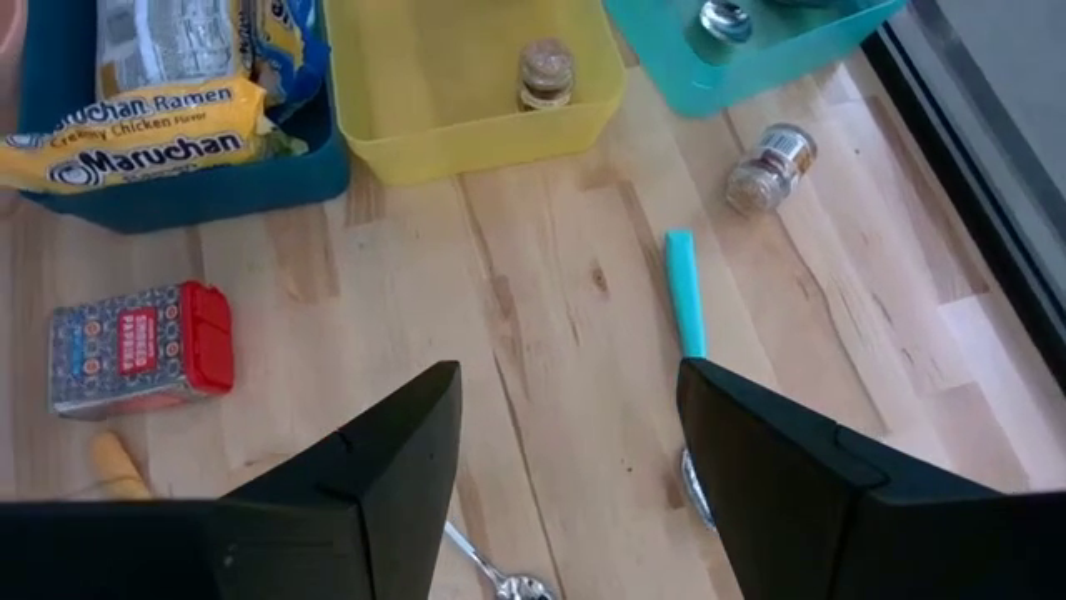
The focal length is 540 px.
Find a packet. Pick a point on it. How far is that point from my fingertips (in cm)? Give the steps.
Where the fingertips would meet: at (583, 388), depth ≈ 10.9 cm
Packet: at (169, 130), depth ≈ 28.5 cm
Forward = object depth − fingertip depth = 28.5 − 10.9 = 17.6 cm
Right of the fingertips ≈ -20.3 cm
Down from the fingertips ≈ -10.6 cm
Straight-line distance = √(forward² + right² + down²) = √(17.6² + (-20.3)² + (-10.6)²) = 28.9 cm
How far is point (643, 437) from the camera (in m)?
0.343
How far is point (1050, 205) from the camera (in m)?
0.394
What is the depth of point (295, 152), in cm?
38.8
